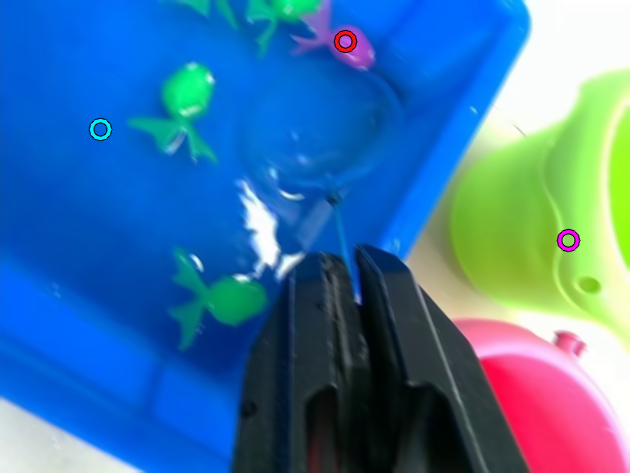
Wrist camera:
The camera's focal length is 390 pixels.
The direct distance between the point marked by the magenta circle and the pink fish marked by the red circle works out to 12.9 centimeters.
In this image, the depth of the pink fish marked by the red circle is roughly 18.1 centimeters.
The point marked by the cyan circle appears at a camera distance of 15.7 centimeters.
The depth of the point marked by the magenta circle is 13.4 centimeters.
